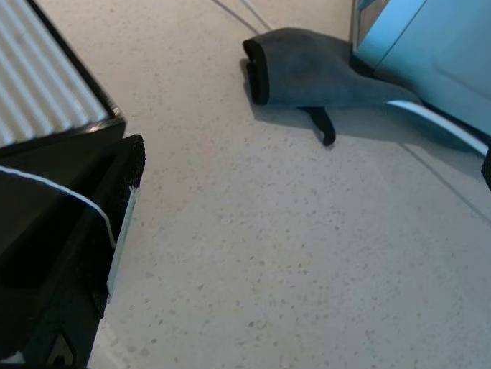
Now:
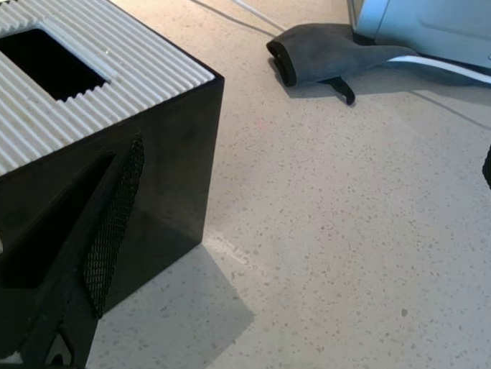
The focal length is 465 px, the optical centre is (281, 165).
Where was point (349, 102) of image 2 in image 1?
[326, 142]
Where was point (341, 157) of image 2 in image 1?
[299, 219]
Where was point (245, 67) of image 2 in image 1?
[209, 64]
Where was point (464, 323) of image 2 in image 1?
out of view
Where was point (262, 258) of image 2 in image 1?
[149, 364]
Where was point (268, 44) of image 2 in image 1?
[246, 43]
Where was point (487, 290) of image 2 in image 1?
out of view
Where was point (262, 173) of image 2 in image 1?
[188, 222]
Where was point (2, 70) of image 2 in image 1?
out of view
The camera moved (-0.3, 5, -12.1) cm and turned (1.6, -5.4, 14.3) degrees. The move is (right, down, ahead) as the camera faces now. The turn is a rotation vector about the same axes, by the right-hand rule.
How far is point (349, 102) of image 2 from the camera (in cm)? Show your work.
Same point in image 1: (326, 142)
Lens distortion: small
Without the rotation = (326, 142) rotated by (-1.6, 5.4, -14.3) degrees = (365, 139)
Shift in y = 139 − 102 = 37 px
Pixels from centre = 139 − 165 = -26 px
Depth = (focal length × move down − pixels from centre × move ahead) ÷ shift = (465 × 5 − (-26) × (-12.1)) ÷ 37 = (2325 − 314.6) ÷ 37 = 2010.4 ÷ 37 = 54.3 cm
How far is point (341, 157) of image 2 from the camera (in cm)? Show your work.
Same point in image 1: (299, 219)
Lens distortion: small
Without the rotation = (299, 219) rotated by (-1.6, 5.4, -14.3) degrees = (358, 221)
Shift in y = 221 − 157 = 64 px
Pixels from centre = 221 − 165 = 56 px
Depth = (focal length × move down − pixels from centre × move ahead) ÷ shift = (465 × 5 − 56 × (-12.1)) ÷ 64 = (2325 − (-677.6)) ÷ 64 = 3002.6 ÷ 64 = 46.9 cm
